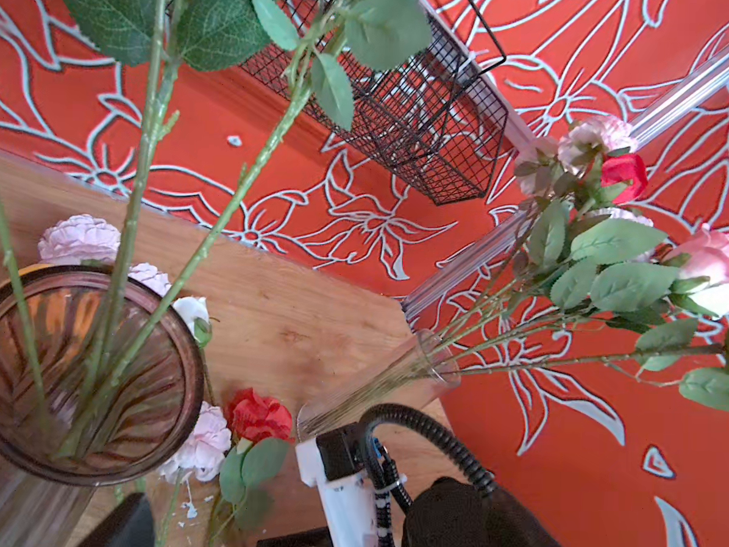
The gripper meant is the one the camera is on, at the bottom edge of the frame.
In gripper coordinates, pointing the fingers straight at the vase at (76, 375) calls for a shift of 122 mm left and 49 mm down.
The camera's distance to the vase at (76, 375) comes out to 211 mm.
